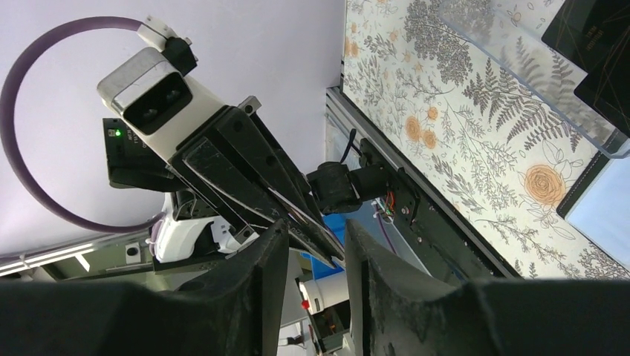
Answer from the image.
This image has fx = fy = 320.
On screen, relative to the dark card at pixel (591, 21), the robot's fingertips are lower.
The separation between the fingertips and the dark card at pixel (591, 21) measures 260 mm.
